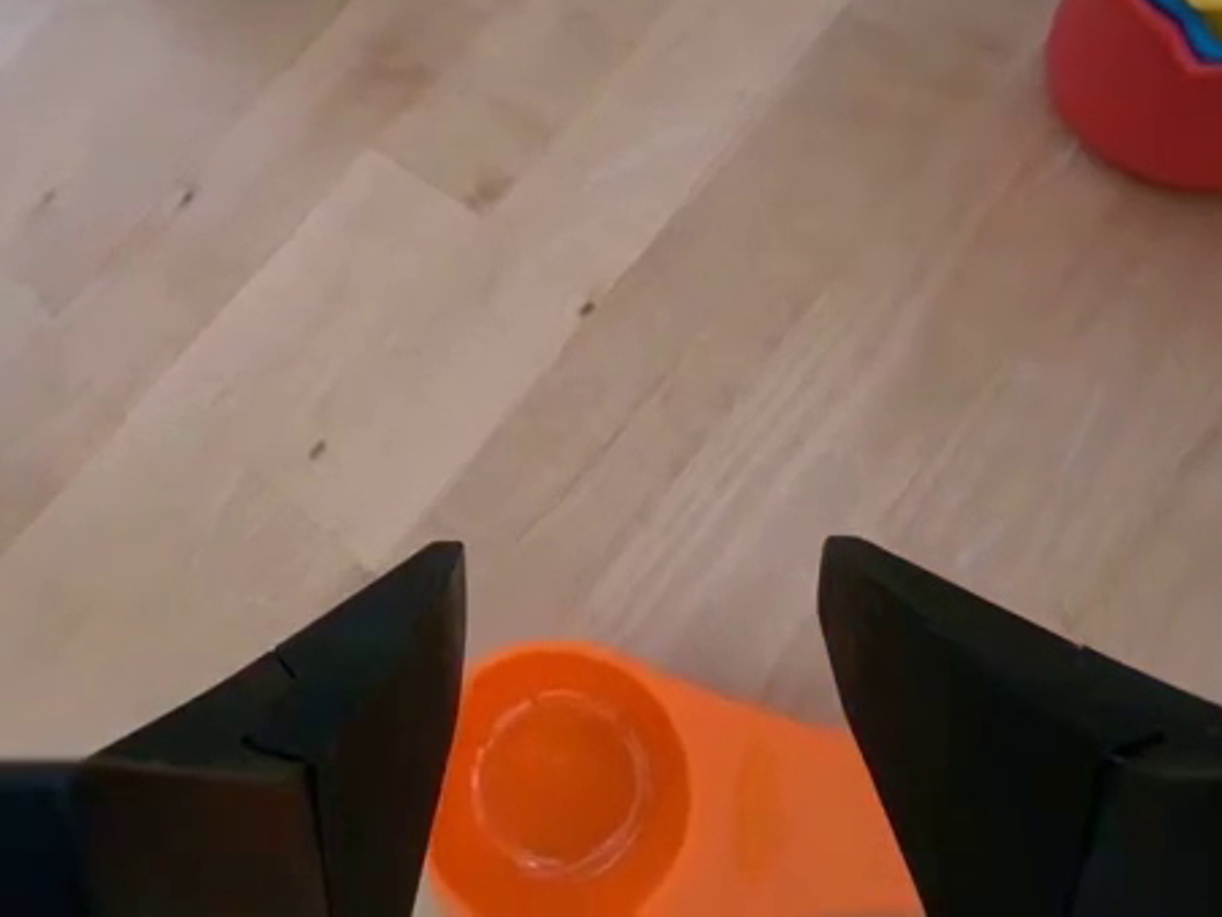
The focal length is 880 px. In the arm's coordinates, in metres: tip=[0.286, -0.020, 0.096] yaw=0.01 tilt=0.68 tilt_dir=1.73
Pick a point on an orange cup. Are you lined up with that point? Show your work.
Orange cup: at (642, 799)
Going straight down, the gripper lands at: (665, 660)
Gap right in the image ≈ -0.005 m
Gap up in the image ≈ -0.031 m
Image right, in the arm's axes = (cos(yaw), sin(yaw)) = (cos(0.01), sin(0.01)) = (1.000, 0.010)
Image up, in the arm's axes = (-sin(yaw), cos(yaw)) = (-0.010, 1.000)
Move = gap right × image right + gap up × image up = -0.005 × (1.000, 0.010) + (-0.031) × (-0.010, 1.000) = (-0.005, -0.031) m
Target = tip + move = (0.286, -0.020) + (-0.005, -0.031) = (0.281, -0.051) m
Distance to move = √((-0.005)² + (-0.031)²) = 0.031 m
Lined up (within 0.02 m)? 0.031 ≥ 0.02, so no
